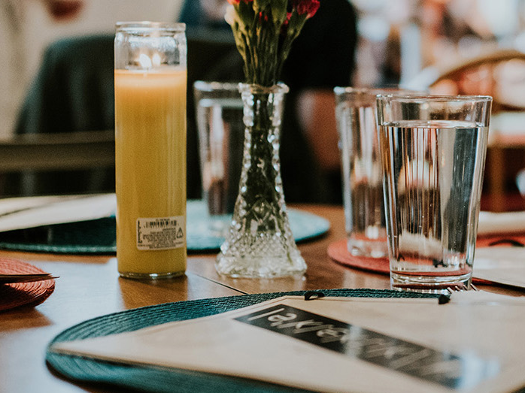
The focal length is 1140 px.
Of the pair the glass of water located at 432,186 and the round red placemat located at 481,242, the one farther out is the round red placemat.
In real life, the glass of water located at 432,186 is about 13.9 centimeters long.
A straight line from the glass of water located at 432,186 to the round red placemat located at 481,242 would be 30.7 centimeters long.
